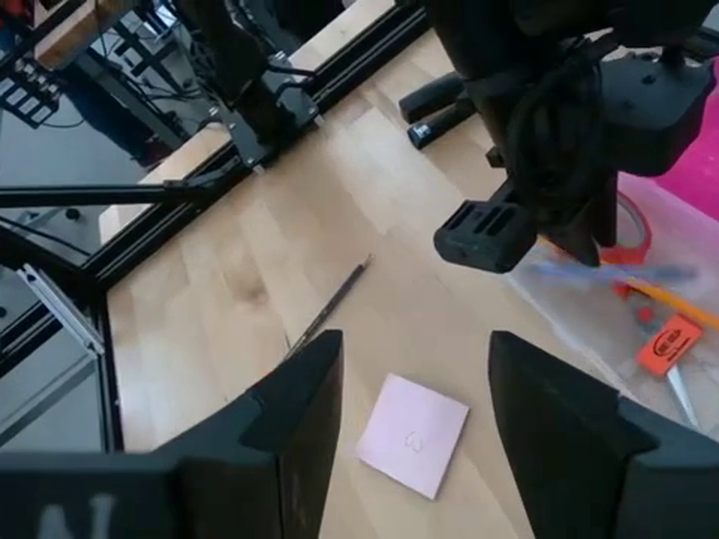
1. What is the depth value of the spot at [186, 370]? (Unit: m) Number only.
0.565
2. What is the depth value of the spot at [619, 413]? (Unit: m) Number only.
0.065
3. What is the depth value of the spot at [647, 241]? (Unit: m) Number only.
0.370
